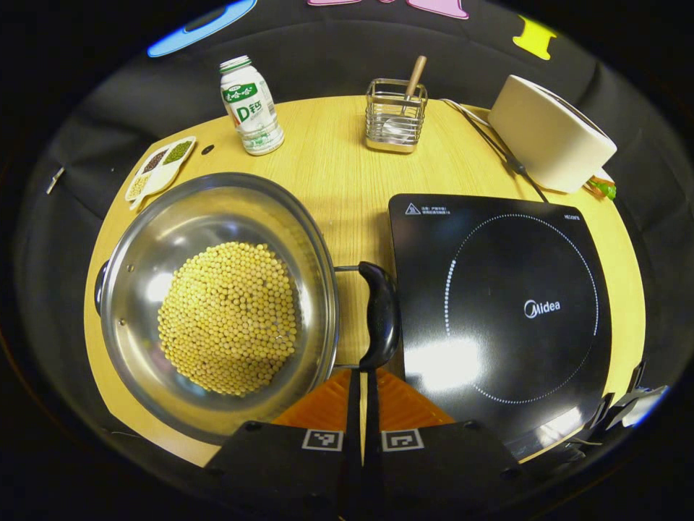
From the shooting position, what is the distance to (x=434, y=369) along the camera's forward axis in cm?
13.5

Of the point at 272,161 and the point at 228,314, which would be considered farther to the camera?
the point at 272,161

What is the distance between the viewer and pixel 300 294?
19.8cm

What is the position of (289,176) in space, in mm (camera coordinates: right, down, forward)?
(-78, -127, 284)

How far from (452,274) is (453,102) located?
0.466 m

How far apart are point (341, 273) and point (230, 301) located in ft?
0.379

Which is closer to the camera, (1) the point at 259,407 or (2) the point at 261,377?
(1) the point at 259,407

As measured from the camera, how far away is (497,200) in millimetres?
178

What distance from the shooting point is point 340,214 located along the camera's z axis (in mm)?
254

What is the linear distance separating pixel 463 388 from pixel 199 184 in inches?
12.32

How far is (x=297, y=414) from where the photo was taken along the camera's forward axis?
0.259ft

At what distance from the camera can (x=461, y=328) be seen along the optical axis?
144 millimetres

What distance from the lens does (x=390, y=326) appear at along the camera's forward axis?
134 mm

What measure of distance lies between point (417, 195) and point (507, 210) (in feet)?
0.293

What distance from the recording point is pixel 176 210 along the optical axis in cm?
20.0

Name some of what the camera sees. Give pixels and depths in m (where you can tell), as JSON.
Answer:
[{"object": "white toaster", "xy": [549, 134]}, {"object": "black induction cooktop", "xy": [505, 311], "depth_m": 0.144}, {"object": "steel pot", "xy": [144, 253]}, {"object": "white bottle", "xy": [251, 106], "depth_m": 0.212}, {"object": "wire utensil holder", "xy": [395, 116]}]

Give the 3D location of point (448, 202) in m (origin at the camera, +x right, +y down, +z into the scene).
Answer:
(0.087, -0.058, 0.182)

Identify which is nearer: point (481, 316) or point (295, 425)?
point (295, 425)
